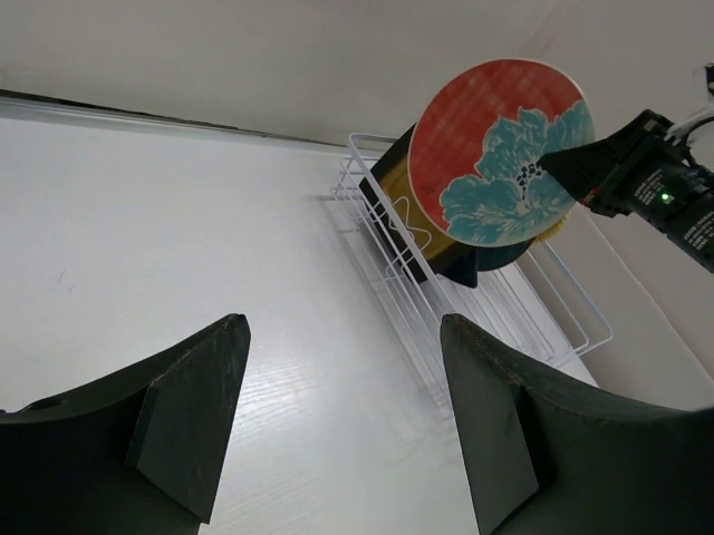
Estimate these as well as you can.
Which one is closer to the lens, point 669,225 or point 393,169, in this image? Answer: Point 669,225 is nearer.
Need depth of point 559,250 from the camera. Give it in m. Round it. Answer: Maybe 0.84 metres.
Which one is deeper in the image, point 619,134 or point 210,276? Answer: Point 210,276 sits farther back.
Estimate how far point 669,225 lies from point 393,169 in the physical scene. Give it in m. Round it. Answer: 0.36 metres
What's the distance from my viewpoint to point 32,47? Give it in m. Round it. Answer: Looks like 0.48 metres.
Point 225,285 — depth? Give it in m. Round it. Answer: I'd say 0.50 metres.
